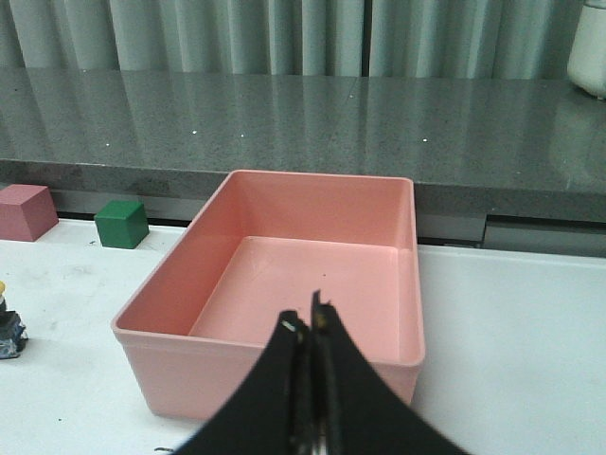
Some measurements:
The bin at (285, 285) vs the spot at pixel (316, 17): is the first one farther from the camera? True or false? false
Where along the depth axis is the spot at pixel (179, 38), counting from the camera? 120.4 cm
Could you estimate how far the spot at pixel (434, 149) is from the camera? 70.5 cm
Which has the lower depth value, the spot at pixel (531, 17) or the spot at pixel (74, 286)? the spot at pixel (74, 286)
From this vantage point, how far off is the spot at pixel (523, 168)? 63.7 cm
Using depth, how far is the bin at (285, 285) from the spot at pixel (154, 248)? 20.7 cm
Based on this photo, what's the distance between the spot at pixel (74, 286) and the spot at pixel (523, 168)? 60.1 cm
